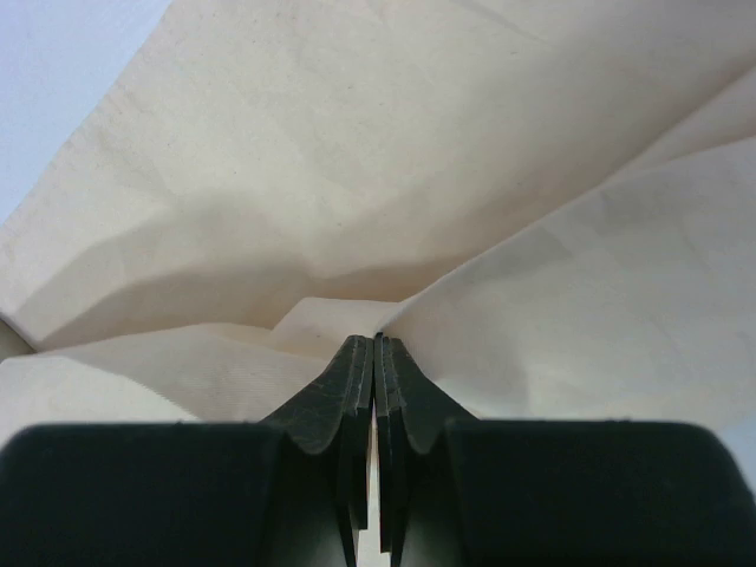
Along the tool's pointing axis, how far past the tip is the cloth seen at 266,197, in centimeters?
About 8.9 centimetres.
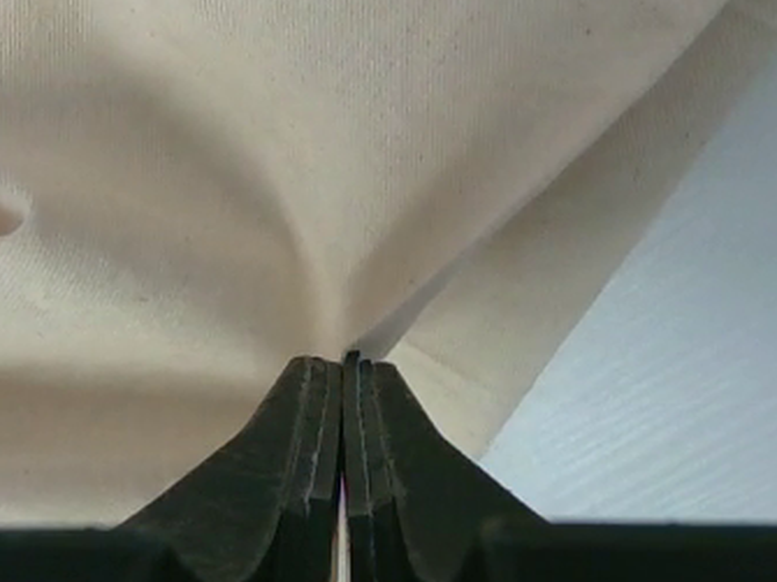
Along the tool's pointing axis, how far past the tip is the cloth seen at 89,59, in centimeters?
About 4.6 centimetres.
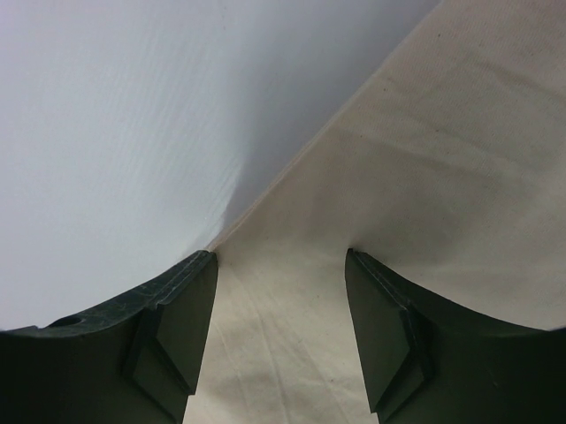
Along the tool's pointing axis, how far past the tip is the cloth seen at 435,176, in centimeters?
About 0.8 centimetres.
